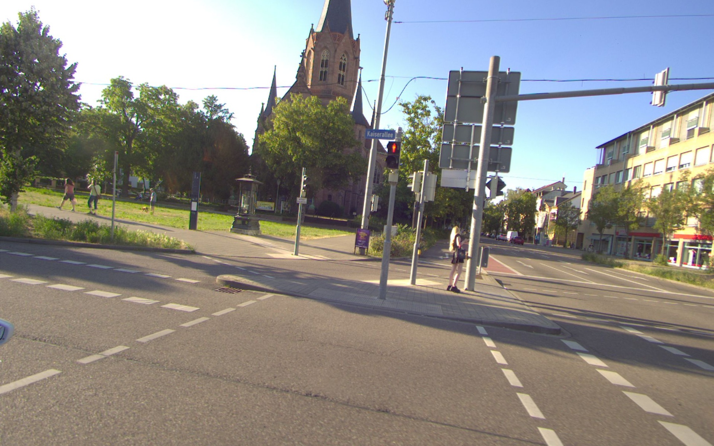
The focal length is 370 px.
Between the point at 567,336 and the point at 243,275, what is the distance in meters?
7.16

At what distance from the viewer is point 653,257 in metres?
50.4

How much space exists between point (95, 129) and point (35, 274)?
5633 cm

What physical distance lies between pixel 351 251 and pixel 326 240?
4645 millimetres

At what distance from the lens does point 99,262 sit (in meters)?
8.59

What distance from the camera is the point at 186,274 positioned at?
8.39m

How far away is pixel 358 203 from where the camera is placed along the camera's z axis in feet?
256

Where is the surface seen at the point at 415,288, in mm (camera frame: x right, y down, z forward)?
(1541, 1454, 9984)

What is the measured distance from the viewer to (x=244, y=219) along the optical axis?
19955mm

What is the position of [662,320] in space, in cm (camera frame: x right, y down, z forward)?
(760, 210, 917)

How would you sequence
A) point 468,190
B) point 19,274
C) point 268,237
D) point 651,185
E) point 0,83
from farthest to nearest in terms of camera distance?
point 651,185 → point 268,237 → point 0,83 → point 468,190 → point 19,274

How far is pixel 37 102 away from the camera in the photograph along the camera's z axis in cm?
1248

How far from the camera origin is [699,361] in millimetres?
5771

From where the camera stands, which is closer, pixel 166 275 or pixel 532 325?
pixel 532 325

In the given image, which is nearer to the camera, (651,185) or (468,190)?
(468,190)

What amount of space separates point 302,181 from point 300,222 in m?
5.86

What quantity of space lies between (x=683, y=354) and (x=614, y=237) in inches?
2702

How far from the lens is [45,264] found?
7645 millimetres

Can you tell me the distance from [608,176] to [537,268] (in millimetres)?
57773

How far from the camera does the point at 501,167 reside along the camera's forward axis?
1056cm

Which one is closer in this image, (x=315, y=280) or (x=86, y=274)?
(x=86, y=274)

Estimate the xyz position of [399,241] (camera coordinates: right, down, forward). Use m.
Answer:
(2.56, 0.49, 23.21)

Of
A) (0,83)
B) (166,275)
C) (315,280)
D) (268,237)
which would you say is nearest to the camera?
(166,275)
